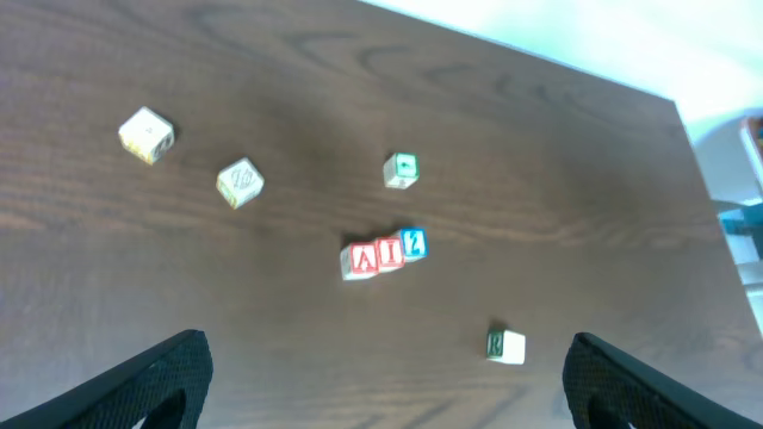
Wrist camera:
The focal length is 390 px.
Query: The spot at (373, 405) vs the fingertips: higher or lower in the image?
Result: lower
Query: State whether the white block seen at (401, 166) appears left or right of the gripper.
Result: right
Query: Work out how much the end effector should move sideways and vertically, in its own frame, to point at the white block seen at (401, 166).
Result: right: 18 millimetres / down: 73 millimetres
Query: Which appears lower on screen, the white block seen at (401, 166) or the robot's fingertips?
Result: the robot's fingertips
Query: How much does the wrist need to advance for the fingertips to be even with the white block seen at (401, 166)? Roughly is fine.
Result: 355 millimetres
